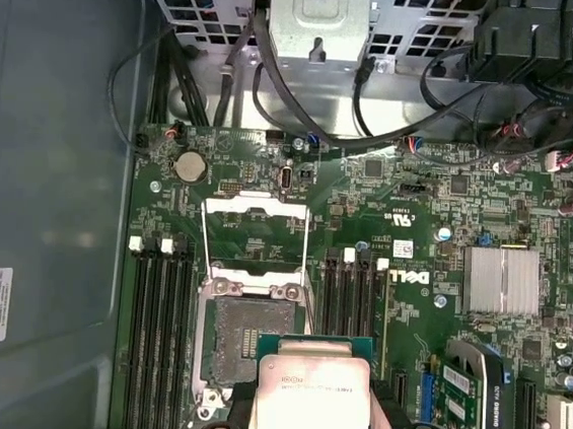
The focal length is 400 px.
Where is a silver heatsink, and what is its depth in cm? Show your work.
Pixel: (502, 276)
Edges: (465, 280), (539, 282)
Span in the image = √((539 − 465)² + (282 − 280)²) = 74 px
Physical span ≈ 4.7 cm
Distance from the camera = focal length × physical span / span in the image = 400 × 4.7 / 74 = 25.4 cm
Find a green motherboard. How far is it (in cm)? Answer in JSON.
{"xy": [389, 230], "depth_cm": 26.8}
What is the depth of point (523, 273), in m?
0.257
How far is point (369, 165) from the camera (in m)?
0.271
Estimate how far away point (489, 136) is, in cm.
26.7
